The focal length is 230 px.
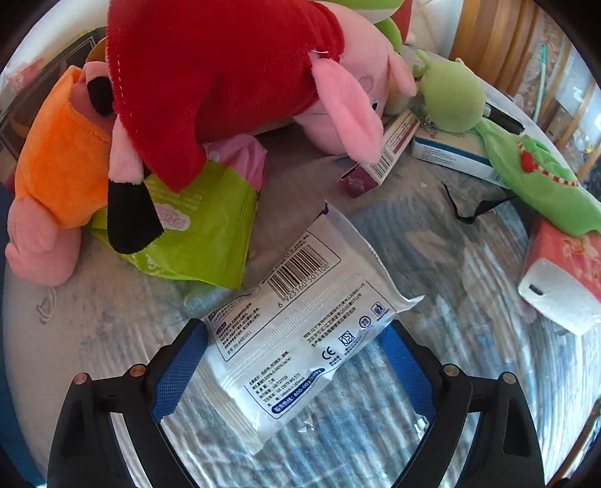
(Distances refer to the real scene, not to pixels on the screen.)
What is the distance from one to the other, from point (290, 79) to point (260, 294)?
9.7 cm

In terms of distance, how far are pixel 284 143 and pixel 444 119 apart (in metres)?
0.136

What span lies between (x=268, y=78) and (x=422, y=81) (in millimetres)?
146

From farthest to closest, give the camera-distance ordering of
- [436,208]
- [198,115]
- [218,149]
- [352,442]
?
[436,208]
[218,149]
[352,442]
[198,115]

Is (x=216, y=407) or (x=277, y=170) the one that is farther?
(x=277, y=170)

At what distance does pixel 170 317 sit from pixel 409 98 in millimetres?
228

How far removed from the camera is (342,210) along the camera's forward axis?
0.140m

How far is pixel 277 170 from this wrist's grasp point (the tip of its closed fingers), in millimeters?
99

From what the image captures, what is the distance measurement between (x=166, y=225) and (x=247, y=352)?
7.2 centimetres

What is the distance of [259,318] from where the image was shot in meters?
0.104

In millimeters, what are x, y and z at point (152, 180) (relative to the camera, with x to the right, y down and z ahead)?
(-72, -38, 96)

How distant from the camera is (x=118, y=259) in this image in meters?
0.133

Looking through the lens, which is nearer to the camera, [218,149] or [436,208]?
[218,149]

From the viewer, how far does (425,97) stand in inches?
5.09

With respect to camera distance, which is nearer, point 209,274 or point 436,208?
point 209,274

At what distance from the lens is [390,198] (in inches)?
5.68

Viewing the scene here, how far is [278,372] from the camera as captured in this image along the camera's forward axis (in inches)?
3.71

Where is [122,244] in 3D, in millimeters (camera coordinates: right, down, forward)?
(-67, -5, 71)

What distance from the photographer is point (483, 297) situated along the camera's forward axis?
114 mm

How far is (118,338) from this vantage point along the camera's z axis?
11.0 cm

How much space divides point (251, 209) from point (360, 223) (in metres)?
0.065

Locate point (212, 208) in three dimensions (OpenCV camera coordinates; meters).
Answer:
(-0.042, -0.023, 0.108)

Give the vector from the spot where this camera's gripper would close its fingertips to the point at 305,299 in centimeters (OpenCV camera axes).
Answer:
(0.4, -1.5, -2.7)

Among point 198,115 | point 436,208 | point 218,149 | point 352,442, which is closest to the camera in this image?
point 198,115

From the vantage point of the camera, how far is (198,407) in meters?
0.096

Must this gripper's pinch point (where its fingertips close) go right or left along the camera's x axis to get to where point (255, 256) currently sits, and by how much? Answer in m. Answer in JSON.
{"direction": "left", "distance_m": 0.022}

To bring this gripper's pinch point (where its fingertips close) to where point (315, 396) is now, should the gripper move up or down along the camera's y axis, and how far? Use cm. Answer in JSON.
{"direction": "down", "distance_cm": 3.5}
